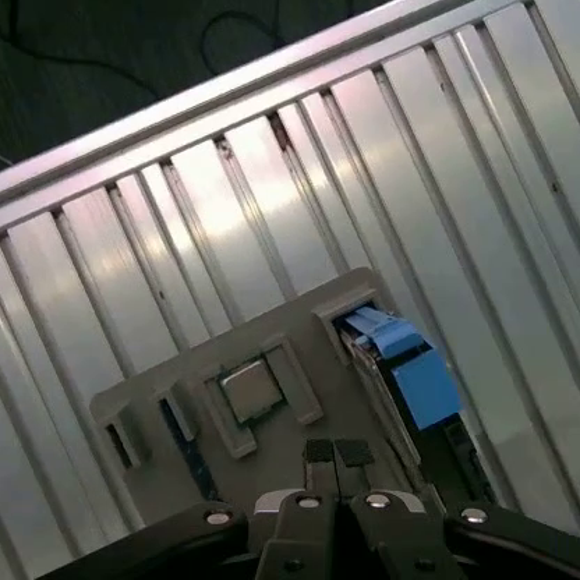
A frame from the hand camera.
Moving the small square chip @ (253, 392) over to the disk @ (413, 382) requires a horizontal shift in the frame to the right.
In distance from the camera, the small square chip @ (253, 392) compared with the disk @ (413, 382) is farther.
